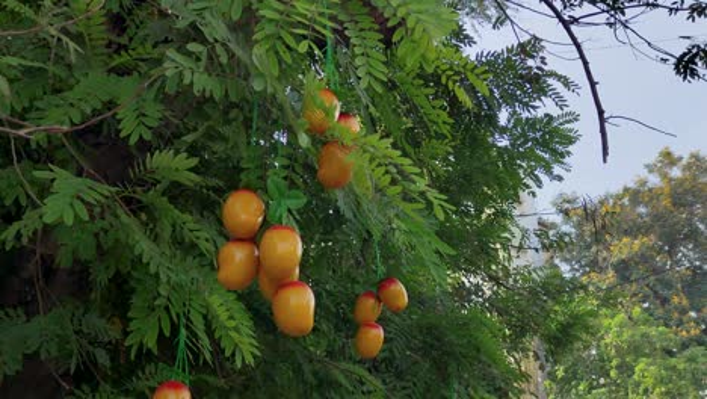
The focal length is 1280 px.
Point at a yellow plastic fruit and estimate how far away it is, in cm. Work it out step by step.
Pixel: (280, 251)
Opposite edges: (277, 280), (283, 225)
Size in the image = √((283 - 277)² + (280 - 225)²) = 55 px
Actual size ≈ 9.5 cm
Distance = focal length × actual size / size in the image = 1280 × 9.5 / 55 = 221.1 cm
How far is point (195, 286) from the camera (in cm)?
266.8
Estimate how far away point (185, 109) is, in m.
2.822
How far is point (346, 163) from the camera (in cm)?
228.0
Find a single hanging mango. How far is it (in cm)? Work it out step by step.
Pixel: (293, 309)
Opposite edges: (292, 281), (296, 336)
Size in the image = √((296 - 292)² + (336 - 281)²) = 55 px
Actual size ≈ 9.7 cm
Distance = focal length × actual size / size in the image = 1280 × 9.7 / 55 = 225.7 cm
